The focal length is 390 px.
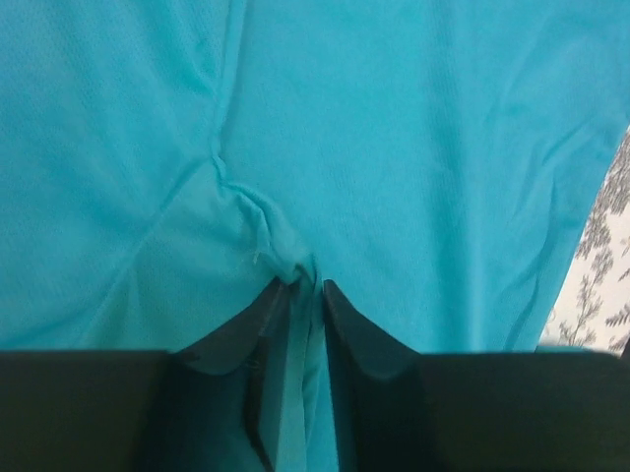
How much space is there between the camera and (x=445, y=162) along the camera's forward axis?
0.618ft

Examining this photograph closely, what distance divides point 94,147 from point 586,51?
0.816 ft

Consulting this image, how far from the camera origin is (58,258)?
14.1cm

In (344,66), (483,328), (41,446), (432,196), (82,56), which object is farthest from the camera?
(483,328)

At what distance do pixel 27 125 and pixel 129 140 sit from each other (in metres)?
0.033

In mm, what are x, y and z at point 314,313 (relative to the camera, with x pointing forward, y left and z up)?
(173, -3, -33)

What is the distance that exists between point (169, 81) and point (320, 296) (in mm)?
106

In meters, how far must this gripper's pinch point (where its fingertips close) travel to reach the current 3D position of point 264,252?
0.024

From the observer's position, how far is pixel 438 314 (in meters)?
0.202

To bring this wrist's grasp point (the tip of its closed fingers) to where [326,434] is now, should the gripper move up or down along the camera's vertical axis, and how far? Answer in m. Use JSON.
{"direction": "down", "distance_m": 0.076}

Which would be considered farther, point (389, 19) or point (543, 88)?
point (543, 88)

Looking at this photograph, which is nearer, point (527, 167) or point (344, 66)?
point (344, 66)

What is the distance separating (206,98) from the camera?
146 mm

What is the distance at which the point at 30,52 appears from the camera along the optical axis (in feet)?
0.426

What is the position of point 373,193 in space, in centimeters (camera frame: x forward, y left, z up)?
(18.0, -3.1, 2.2)

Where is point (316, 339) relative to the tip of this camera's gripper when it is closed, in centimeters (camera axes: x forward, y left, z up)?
(2.6, -0.6, -2.8)

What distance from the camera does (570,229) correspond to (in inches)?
8.48

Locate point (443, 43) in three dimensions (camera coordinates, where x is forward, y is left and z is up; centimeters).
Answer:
(17.9, -6.4, 9.1)

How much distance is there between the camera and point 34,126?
13.1cm

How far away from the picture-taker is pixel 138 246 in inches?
5.83

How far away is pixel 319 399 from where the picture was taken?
7.20 inches

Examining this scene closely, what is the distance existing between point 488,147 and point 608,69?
91 millimetres

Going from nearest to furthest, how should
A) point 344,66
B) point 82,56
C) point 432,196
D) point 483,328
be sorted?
point 82,56 → point 344,66 → point 432,196 → point 483,328

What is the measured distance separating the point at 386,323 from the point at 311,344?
4.2 cm

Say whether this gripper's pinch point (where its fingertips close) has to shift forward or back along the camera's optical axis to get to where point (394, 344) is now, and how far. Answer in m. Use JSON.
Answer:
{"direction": "back", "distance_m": 0.066}

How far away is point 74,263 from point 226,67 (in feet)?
0.308

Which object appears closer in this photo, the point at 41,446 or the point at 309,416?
the point at 41,446
